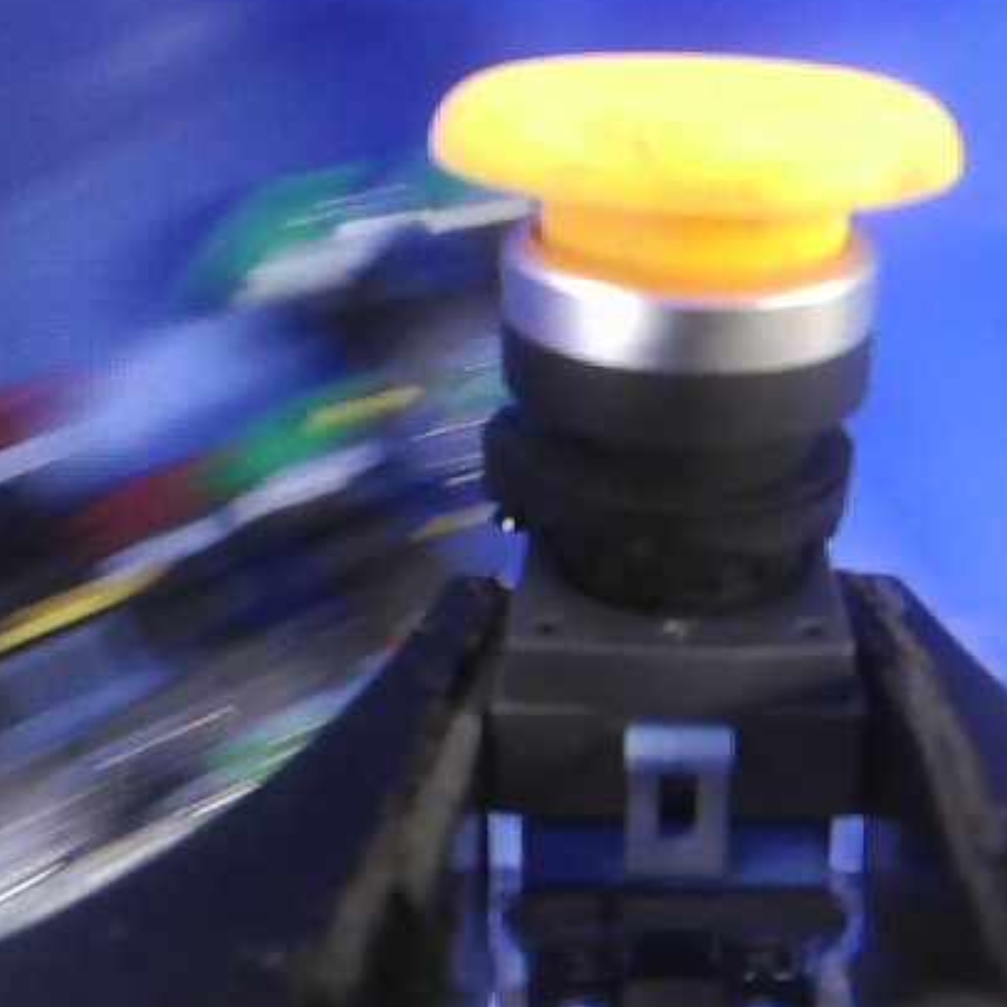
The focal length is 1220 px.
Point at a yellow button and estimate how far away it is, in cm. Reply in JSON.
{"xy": [681, 171], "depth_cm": 9.0}
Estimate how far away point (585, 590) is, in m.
0.106
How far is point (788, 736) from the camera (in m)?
0.101
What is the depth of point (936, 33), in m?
0.262
